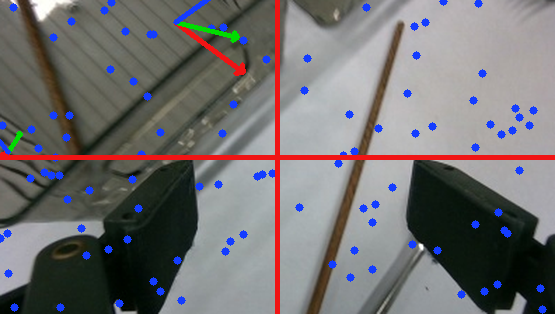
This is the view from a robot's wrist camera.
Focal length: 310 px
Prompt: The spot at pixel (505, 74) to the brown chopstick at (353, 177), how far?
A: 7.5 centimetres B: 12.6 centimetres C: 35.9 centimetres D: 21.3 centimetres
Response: B

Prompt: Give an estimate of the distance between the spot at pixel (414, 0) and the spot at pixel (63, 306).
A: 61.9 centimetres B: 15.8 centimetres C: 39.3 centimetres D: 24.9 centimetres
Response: D

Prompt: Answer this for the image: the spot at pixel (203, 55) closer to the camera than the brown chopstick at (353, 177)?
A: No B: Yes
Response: B

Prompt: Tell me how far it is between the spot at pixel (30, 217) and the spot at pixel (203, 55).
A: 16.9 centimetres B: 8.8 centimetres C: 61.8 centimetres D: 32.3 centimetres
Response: B

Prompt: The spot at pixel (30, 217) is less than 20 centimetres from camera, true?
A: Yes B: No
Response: A

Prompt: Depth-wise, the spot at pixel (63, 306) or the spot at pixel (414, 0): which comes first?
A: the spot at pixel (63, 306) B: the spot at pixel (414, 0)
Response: A

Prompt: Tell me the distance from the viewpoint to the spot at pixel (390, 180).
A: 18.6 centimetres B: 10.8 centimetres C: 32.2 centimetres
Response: A

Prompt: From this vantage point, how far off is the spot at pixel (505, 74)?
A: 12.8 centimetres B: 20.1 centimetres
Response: B

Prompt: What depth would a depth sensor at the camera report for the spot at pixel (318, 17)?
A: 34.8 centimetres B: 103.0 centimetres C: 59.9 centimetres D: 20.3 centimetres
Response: D

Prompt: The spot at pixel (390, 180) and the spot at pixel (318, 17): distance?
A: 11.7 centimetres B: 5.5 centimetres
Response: A

